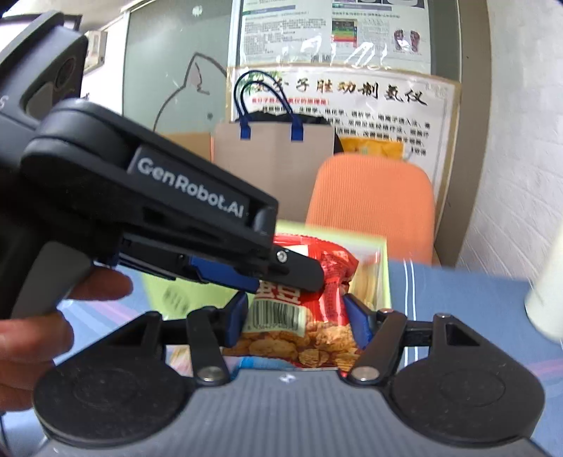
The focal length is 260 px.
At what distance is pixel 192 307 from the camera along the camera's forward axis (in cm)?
27.7

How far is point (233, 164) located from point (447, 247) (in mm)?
951

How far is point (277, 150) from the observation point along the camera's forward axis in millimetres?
834

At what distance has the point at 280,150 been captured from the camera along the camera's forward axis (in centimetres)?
83.3

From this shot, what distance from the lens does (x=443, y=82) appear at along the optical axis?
0.739 meters

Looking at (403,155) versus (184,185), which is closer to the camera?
(184,185)

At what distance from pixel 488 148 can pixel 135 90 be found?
1.832 meters

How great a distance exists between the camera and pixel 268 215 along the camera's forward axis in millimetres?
82

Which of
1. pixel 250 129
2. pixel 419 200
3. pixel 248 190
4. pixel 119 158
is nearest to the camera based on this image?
pixel 119 158

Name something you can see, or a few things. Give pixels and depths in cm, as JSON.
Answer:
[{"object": "green box", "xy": [384, 274], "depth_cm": 27.0}]

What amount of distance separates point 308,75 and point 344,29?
25.3cm

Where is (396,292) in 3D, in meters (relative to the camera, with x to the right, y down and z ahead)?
(0.164, 0.089, 0.377)

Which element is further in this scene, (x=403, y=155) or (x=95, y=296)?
(x=403, y=155)

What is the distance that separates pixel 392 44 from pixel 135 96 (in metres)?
1.410

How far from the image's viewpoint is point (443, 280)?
0.404 m

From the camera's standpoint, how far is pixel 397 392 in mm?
47

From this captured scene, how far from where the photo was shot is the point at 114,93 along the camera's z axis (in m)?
1.250

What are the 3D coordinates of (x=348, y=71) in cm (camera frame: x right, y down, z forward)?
(22.4, -63.5, 85.7)
